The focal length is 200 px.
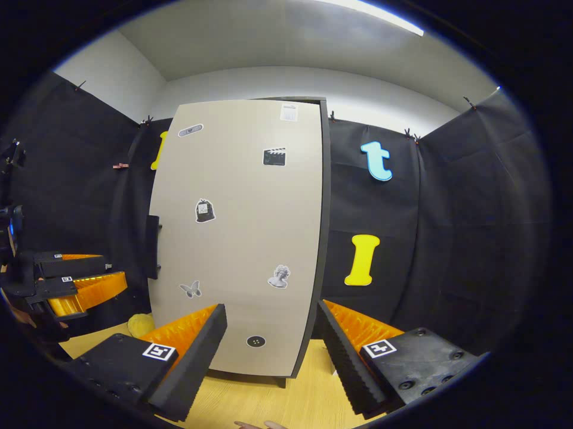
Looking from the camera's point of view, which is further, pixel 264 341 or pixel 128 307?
pixel 128 307

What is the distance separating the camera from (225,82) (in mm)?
1156

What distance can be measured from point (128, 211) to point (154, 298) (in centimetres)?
88.6

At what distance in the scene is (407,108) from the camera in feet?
3.190

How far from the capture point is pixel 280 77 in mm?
1098

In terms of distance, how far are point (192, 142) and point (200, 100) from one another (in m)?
1.232

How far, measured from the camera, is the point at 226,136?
343 millimetres

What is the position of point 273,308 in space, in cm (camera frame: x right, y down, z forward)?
(-2.0, 19.3, 30.6)

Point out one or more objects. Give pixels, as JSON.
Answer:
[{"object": "wooden table", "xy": [296, 405]}]

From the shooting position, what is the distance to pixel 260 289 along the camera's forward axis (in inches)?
12.17

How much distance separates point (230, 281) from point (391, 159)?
38.24 inches

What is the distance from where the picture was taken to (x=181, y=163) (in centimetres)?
33.5

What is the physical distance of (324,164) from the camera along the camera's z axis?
340mm

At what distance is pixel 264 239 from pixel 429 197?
2.858 feet

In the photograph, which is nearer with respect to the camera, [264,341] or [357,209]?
[264,341]

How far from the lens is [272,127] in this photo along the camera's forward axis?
0.348m

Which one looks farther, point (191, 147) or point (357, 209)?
point (357, 209)

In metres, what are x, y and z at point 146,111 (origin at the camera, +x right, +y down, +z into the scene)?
(-1.145, -1.014, 1.060)
